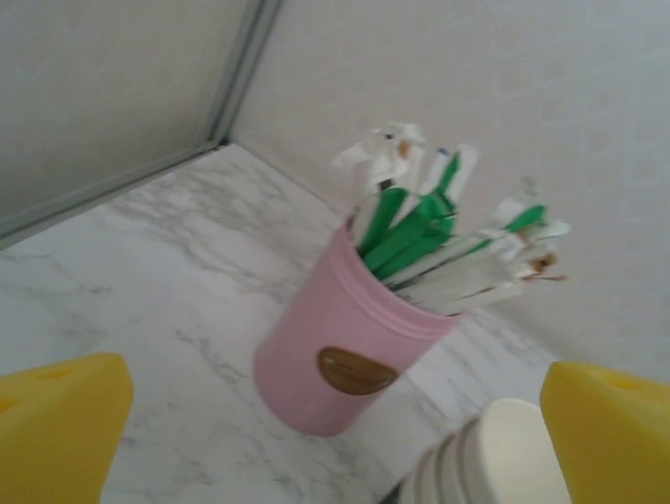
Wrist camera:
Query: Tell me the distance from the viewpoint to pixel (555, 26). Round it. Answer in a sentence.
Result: From where the picture was taken, pixel (555, 26) is about 0.45 m away.
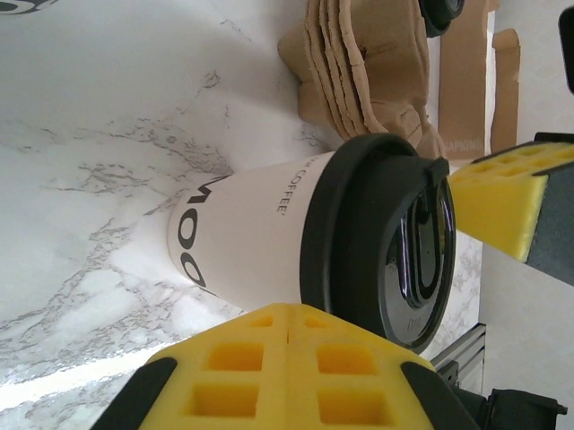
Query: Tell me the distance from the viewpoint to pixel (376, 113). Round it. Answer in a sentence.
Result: From where the picture was taken, pixel (376, 113) is about 0.24 m away.
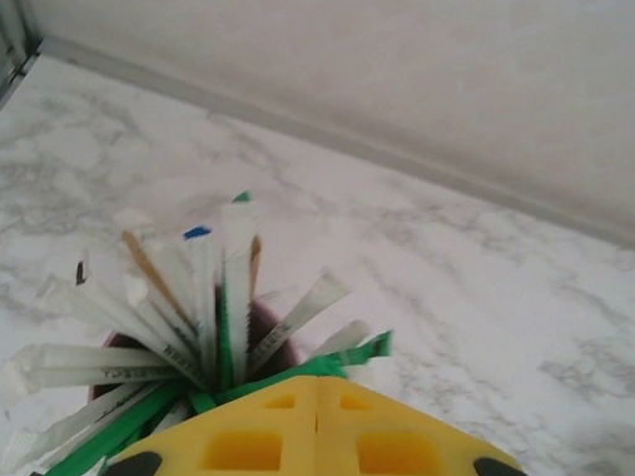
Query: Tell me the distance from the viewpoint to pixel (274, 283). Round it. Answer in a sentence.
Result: From where the picture was taken, pixel (274, 283) is about 0.44 m away.
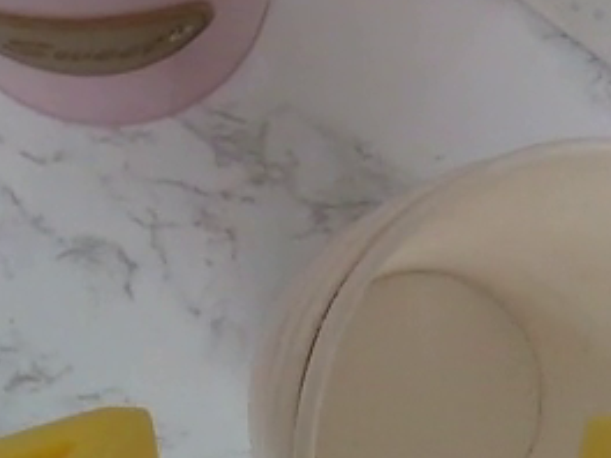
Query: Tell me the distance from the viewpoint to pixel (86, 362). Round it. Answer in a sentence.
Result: From where the picture was taken, pixel (86, 362) is about 0.28 m away.
